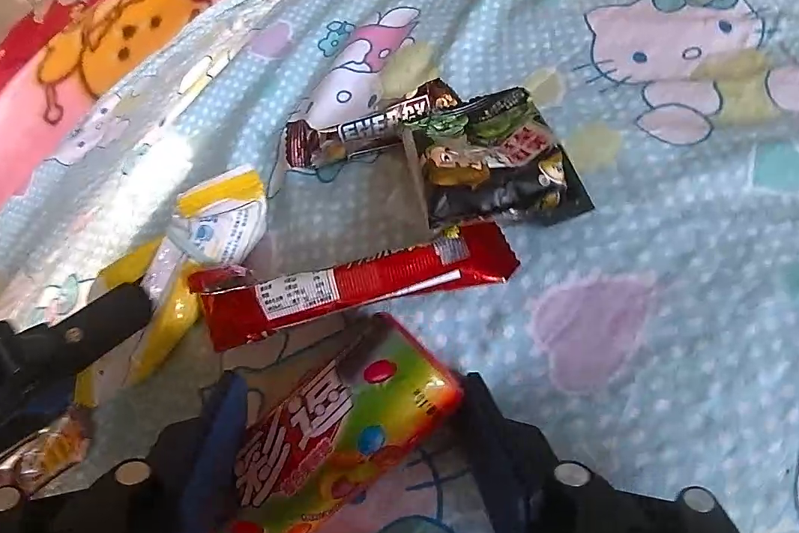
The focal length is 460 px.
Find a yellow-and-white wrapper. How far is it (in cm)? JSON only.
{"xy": [222, 229], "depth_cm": 16.6}
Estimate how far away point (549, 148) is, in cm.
11.9
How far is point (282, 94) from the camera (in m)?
0.233
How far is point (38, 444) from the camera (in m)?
0.174
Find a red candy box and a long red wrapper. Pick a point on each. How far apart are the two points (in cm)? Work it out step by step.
Red candy box: at (334, 453), depth ~ 10.1 cm
Long red wrapper: at (357, 288), depth ~ 12.7 cm
Difference across the image ~ 3.8 cm
Depth difference = 12.7 - 10.1 = 2.6 cm
Straight-line distance = sqrt(difference across the image**2 + depth difference**2) = sqrt(3.8**2 + 2.6**2) = 4.6 cm
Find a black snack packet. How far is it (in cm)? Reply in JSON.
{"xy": [499, 161], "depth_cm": 12.0}
